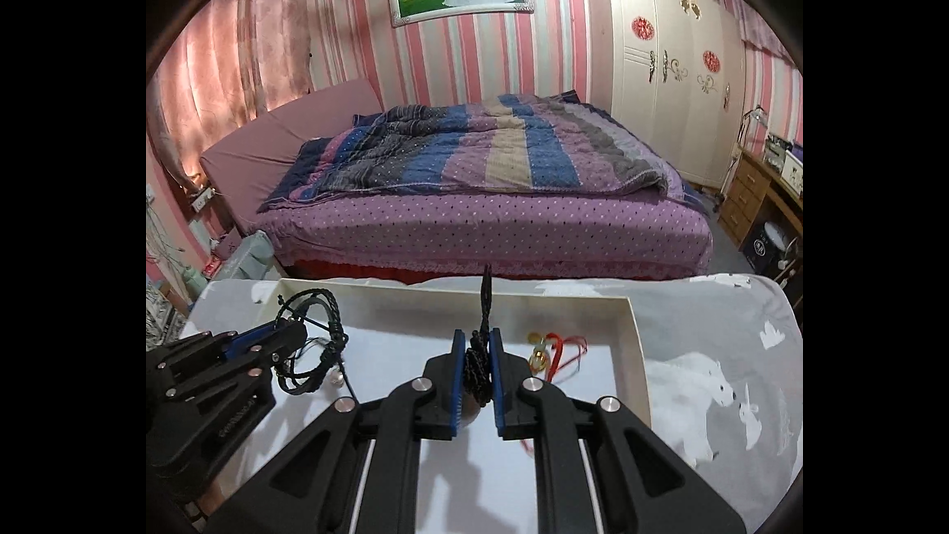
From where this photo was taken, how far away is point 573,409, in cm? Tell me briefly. The picture puts point 573,409 at a depth of 6.0 centimetres.
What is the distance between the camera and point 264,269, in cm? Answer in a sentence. The distance from the camera to point 264,269 comes out to 93.3 centimetres.
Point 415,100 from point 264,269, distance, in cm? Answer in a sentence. The actual distance between point 415,100 and point 264,269 is close to 219.6 centimetres.
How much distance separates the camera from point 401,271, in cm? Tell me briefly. The distance between the lens and point 401,271 is 99.7 centimetres.
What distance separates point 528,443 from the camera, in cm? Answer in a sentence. The distance from the camera to point 528,443 comes out to 13.5 centimetres.
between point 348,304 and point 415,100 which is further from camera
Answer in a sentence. From the camera's viewpoint, the farther of point 348,304 and point 415,100 is point 415,100.
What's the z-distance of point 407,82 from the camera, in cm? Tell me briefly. Point 407,82 appears at a camera distance of 200.6 centimetres.
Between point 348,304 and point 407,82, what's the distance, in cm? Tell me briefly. The 3D distance between point 348,304 and point 407,82 comes to 272.2 centimetres.
